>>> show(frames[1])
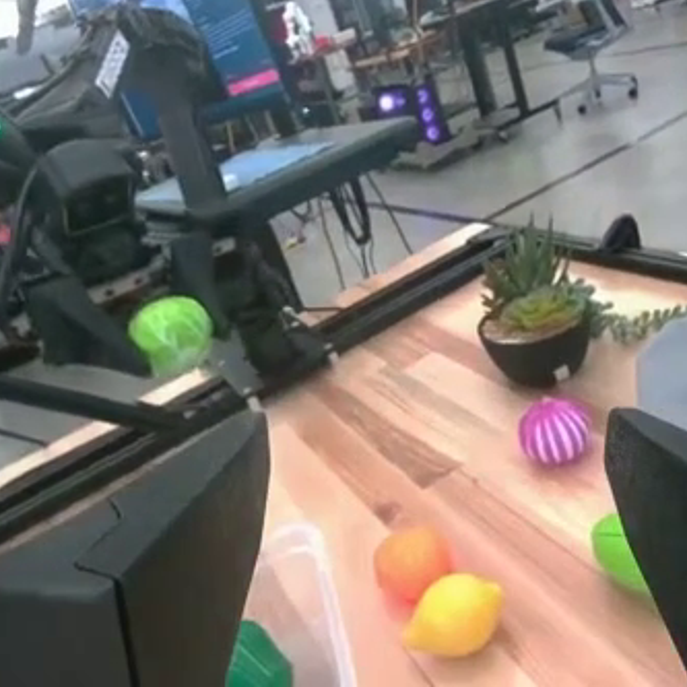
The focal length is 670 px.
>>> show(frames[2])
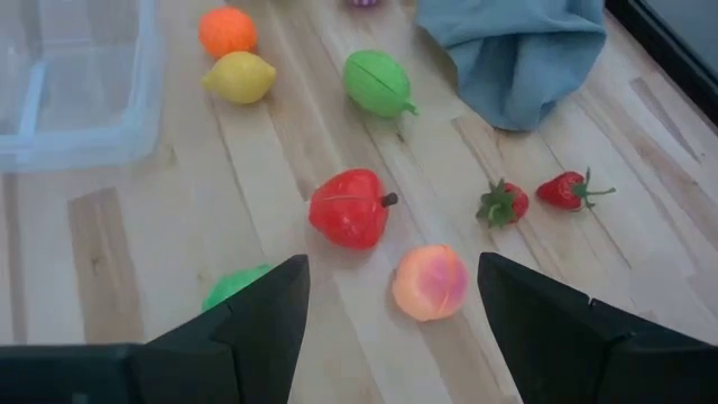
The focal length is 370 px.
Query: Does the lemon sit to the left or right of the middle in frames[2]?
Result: Left
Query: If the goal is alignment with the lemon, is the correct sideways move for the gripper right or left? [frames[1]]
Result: Right
